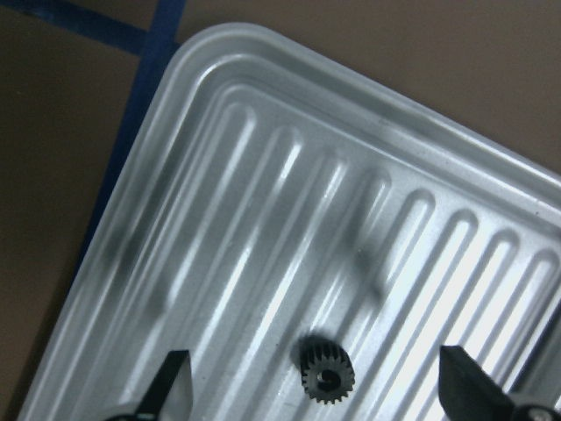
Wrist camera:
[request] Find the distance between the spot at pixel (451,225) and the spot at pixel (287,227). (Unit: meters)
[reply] Estimated: 0.07 meters.
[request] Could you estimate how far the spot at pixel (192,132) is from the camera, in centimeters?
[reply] 16 centimeters or so.
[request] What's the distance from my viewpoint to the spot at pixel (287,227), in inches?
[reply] It's roughly 7 inches from the lens.
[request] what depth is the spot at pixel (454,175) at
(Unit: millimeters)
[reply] It's about 166 millimeters away.
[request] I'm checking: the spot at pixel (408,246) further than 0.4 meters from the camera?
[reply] Nope.
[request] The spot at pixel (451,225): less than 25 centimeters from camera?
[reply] Yep.
